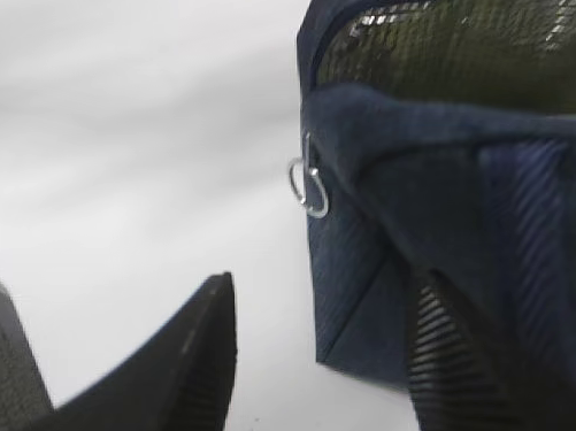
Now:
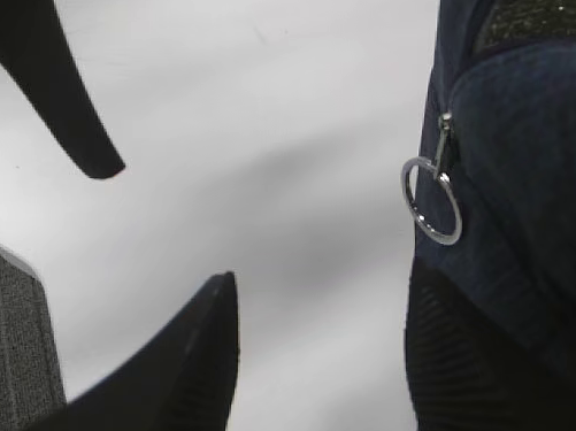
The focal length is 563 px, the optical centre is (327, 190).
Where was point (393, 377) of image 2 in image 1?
[299, 332]
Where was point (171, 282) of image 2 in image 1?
[118, 284]
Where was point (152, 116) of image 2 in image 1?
[87, 155]
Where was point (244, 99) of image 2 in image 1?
[166, 136]
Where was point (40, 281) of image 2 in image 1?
[5, 295]
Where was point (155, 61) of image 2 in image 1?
[85, 109]
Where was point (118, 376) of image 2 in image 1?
on the gripper
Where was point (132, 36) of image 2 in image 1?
[62, 89]
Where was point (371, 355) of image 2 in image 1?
[282, 319]
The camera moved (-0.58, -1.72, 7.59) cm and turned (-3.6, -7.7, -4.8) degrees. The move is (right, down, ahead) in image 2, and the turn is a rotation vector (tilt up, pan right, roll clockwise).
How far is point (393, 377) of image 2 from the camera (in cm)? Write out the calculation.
In image 1: (299, 332)
Lens distortion: small
Without the rotation = (299, 332) rotated by (3.6, 7.7, 4.8) degrees = (364, 295)
Shift in y = 295 - 377 = -82 px
Pixels from centre = 295 - 190 = 105 px
Depth = (focal length * move down - pixels from centre * move ahead) / shift = (563 * (-1.72) - 105 * 7.59) / (-82) = (-968.36 - 796.95) / (-82) = -1765.31 / (-82) = 21.5 cm
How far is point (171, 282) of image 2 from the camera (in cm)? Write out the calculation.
In image 1: (118, 284)
Lens distortion: small
Without the rotation = (118, 284) rotated by (3.6, 7.7, 4.8) degrees = (196, 231)
Shift in y = 231 - 282 = -51 px
Pixels from centre = 231 - 190 = 41 px
Depth = (focal length * move down - pixels from centre * move ahead) / shift = (563 * (-1.72) - 41 * 7.59) / (-51) = (-968.36 - 311.19) / (-51) = -1279.55 / (-51) = 25.1 cm
